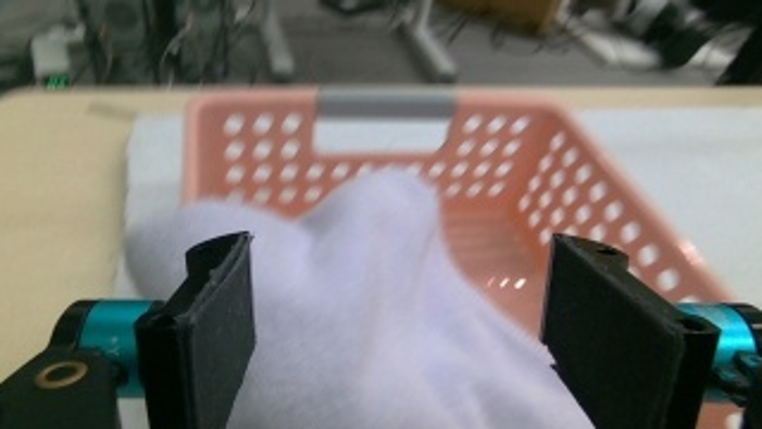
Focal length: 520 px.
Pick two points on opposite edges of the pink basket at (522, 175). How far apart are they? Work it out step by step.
Physical size ≈ 24.4 cm
Opposite edges: (215, 93), (716, 283)
Size in pixels = √((716 − 215)² + (283 − 93)²) = 536 px
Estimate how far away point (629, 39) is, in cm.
231.4
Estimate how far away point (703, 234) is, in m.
0.372
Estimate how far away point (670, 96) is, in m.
0.557
